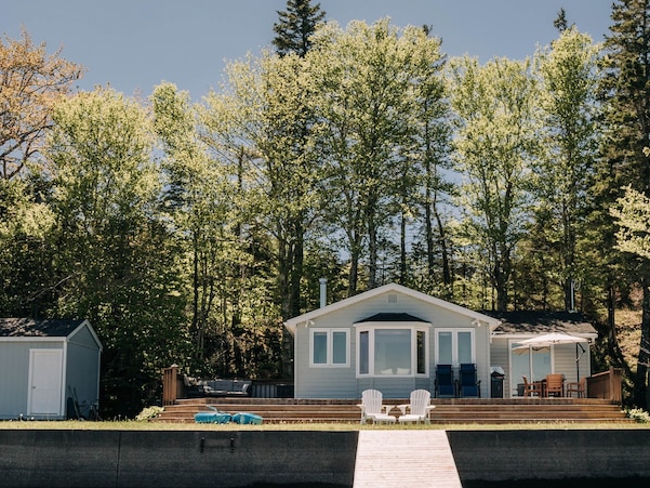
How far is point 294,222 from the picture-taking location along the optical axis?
3798 centimetres

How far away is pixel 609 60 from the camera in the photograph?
128ft

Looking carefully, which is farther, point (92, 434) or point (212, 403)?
point (212, 403)

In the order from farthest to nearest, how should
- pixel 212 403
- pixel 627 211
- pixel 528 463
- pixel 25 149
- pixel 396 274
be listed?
pixel 396 274, pixel 25 149, pixel 627 211, pixel 212 403, pixel 528 463

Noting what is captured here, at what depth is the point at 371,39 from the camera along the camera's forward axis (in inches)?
1532

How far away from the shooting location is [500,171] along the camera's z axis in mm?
38183

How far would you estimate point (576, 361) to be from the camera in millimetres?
31730

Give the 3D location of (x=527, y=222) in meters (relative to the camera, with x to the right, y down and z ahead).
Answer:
(9.96, -1.07, 38.78)

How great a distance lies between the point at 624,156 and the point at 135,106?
74.4 ft

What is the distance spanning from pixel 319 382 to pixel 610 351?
679 inches

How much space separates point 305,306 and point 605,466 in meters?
25.1

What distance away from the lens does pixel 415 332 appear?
28042 millimetres

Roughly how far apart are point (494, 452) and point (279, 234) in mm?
22822

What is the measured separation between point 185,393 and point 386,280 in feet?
53.8

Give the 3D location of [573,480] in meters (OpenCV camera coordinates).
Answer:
(5.36, 5.10, 16.58)

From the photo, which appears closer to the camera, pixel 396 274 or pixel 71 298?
pixel 71 298

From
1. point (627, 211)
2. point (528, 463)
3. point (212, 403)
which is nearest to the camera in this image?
point (528, 463)

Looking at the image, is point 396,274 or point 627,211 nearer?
point 627,211

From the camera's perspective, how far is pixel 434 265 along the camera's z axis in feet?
146

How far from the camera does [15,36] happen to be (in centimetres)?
3605

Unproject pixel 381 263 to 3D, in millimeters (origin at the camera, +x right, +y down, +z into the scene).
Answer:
(3070, 1066, 43073)

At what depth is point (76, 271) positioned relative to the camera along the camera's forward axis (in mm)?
35080

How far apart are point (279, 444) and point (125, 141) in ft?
73.2
